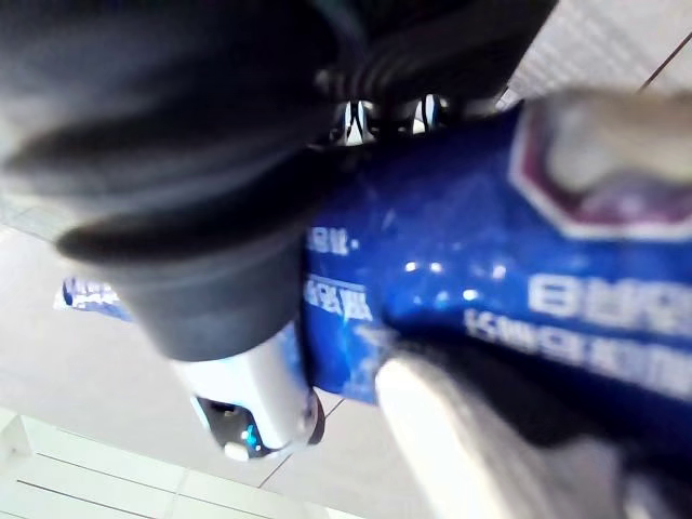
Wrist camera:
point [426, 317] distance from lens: 3.0 inches.
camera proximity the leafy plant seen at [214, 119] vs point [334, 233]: Not found.
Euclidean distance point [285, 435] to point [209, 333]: 2.3 inches.
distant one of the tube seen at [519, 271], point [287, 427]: Point [287, 427].
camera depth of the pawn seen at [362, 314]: Not in the image.
